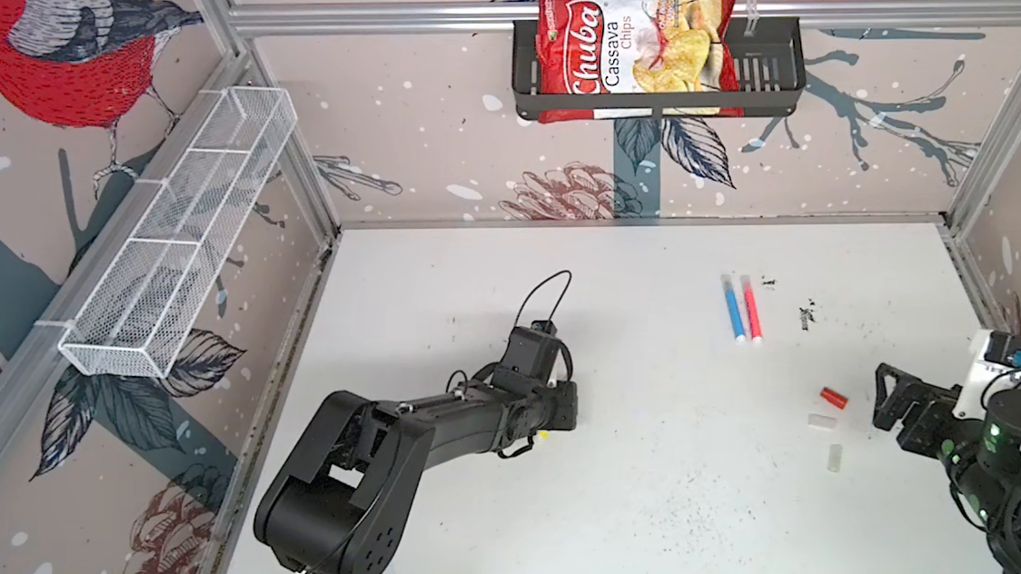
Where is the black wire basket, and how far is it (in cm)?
(770, 55), 96.1 cm
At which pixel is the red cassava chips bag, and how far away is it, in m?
(593, 38), 0.888 m
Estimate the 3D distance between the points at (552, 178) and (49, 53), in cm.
71.2
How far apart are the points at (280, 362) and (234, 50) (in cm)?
49.5
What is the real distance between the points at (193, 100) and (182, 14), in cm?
11.3
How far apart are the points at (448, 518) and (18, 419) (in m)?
0.480
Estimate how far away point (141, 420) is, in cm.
79.7
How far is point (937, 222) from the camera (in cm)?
125.8
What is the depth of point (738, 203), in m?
1.255
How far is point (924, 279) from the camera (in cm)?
117.0
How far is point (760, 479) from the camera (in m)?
0.924
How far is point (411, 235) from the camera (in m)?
1.241
